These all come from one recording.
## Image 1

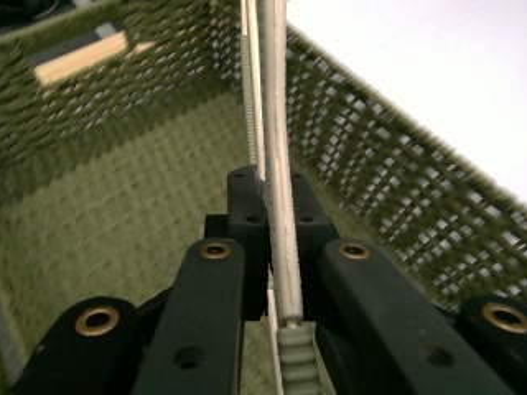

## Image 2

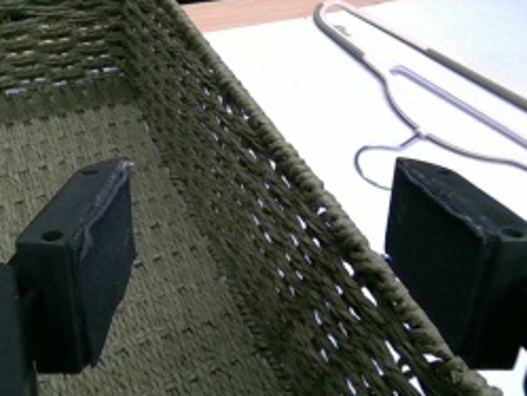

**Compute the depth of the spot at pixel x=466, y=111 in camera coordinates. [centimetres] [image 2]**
Its depth is about 43.0 centimetres.

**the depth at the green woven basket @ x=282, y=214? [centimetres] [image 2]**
The depth is 18.7 centimetres.

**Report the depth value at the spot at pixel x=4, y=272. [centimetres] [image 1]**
About 21.8 centimetres from the camera.

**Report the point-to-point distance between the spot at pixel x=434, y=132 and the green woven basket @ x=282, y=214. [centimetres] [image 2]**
They're about 26.1 centimetres apart.

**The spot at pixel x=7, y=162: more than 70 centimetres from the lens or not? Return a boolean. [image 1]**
False

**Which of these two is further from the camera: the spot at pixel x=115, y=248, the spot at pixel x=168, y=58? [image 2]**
It would be the spot at pixel x=168, y=58.

